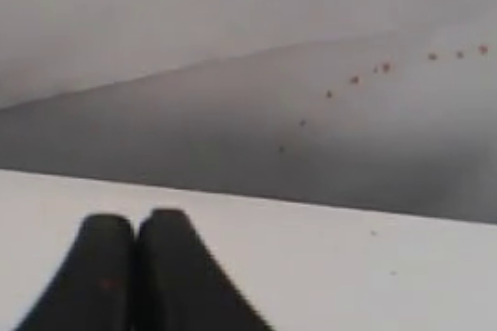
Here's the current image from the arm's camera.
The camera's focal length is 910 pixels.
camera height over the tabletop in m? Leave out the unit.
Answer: 0.371
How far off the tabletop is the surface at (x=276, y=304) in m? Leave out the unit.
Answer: 0.000
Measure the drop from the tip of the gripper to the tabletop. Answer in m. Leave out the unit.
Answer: 0.296
